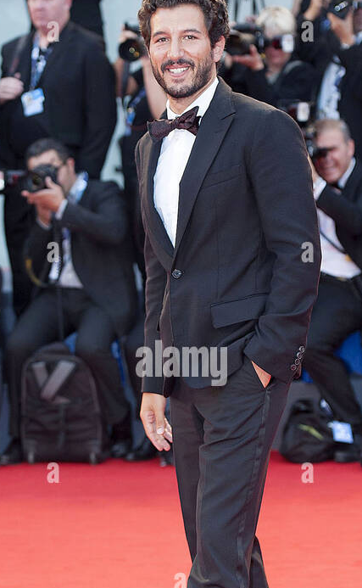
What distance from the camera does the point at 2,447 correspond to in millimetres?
6541

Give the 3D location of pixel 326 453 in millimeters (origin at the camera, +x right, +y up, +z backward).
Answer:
(654, -713, -6135)

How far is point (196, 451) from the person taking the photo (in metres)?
2.62

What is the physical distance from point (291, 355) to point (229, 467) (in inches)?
9.2

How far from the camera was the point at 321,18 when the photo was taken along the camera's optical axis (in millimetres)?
6786

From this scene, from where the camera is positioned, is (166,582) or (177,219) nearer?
(177,219)

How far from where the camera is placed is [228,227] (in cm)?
256

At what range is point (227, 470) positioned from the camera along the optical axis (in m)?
2.49

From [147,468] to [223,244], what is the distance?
11.8 feet

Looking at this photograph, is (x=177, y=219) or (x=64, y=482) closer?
(x=177, y=219)

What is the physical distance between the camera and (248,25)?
6179mm

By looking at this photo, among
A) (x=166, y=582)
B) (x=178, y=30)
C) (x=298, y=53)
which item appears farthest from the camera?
(x=298, y=53)

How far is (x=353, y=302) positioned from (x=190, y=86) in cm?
378

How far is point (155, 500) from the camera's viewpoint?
17.3 feet

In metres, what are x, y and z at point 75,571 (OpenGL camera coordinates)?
(-0.32, -0.84, -4.13)

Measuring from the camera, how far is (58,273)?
621 centimetres

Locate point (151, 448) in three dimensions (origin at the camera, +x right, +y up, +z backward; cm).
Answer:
(-14, -71, -631)

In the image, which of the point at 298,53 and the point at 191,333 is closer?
the point at 191,333

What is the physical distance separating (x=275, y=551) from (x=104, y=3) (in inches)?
238

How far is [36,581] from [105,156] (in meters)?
2.86

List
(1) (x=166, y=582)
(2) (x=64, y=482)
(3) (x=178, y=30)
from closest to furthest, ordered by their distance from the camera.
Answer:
(3) (x=178, y=30) → (1) (x=166, y=582) → (2) (x=64, y=482)

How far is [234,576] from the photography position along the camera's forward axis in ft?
8.11

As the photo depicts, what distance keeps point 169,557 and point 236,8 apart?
401cm
